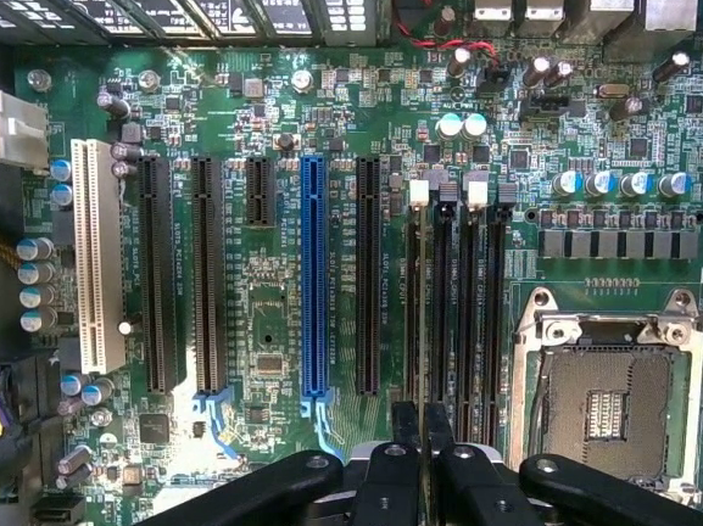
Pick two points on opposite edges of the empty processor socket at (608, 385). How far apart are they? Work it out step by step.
Physical size: about 7.1 cm
Edge pixels: (512, 379), (688, 390)
Size in the image = sqrt((688 - 512)^2 + (390 - 379)^2) = 176 px
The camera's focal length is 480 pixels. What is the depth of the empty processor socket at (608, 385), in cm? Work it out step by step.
Depth = focal length * physical size / size in the image = 480 * 7.1 / 176 = 19.4 cm
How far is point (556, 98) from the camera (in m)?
0.17
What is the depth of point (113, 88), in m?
0.18
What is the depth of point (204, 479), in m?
0.19
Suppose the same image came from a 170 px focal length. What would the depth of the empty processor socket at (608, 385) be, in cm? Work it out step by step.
Depth = focal length * physical size / size in the image = 170 * 7.1 / 176 = 6.9 cm
